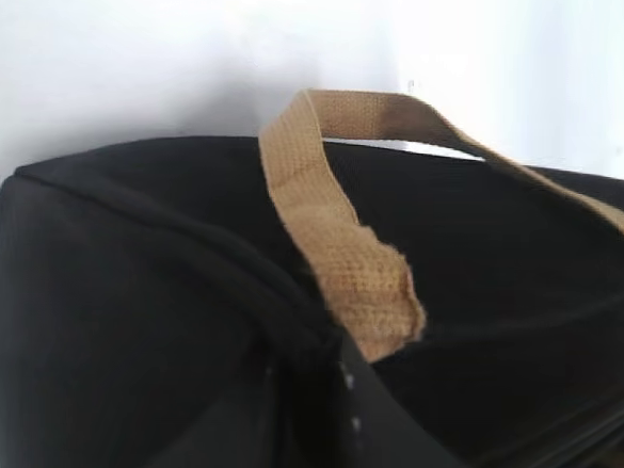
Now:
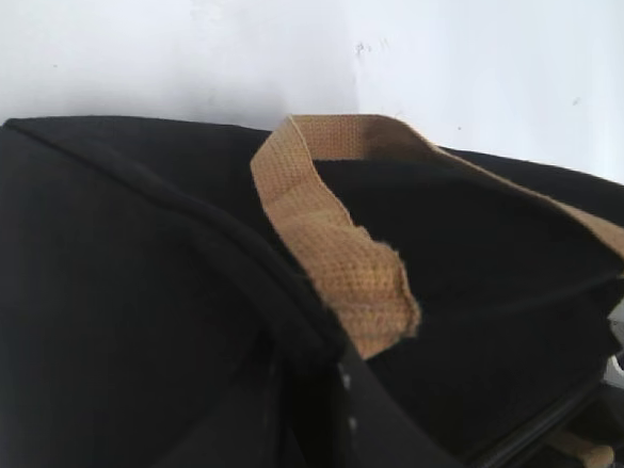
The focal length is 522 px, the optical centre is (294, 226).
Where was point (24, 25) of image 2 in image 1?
[62, 41]
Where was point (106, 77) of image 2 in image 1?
[145, 102]
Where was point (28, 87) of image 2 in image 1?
[61, 110]
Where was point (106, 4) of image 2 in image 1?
[152, 24]
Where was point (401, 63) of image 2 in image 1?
[451, 101]
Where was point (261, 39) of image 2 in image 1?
[311, 69]
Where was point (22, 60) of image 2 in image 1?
[58, 79]
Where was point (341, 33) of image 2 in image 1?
[393, 67]
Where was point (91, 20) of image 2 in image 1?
[134, 40]
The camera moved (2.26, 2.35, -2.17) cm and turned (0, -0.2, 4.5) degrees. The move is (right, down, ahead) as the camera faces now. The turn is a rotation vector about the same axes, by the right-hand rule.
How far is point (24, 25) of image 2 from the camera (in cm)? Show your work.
Same point in image 1: (62, 41)
Lens distortion: small
Without the rotation = (62, 41) rotated by (0, 0.2, -4.5) degrees = (50, 60)
Shift in y = 60 − 25 = 35 px
Pixels from centre = 60 − 226 = -166 px
Depth = (focal length × move down − pixels from centre × move ahead) / shift = (522 × 2.35 − (-166) × (-2.17)) / 35 = (1226.7 − 360.22) / 35 = 866.48 / 35 = 24.8 cm
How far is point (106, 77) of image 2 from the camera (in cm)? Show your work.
Same point in image 1: (145, 102)
Lens distortion: small
Without the rotation = (145, 102) rotated by (0, 0.2, -4.5) degrees = (138, 114)
Shift in y = 114 − 77 = 37 px
Pixels from centre = 114 − 226 = -112 px
Depth = (focal length × move down − pixels from centre × move ahead) / shift = (522 × 2.35 − (-112) × (-2.17)) / 37 = (1226.7 − 243.04) / 37 = 983.66 / 37 = 26.6 cm
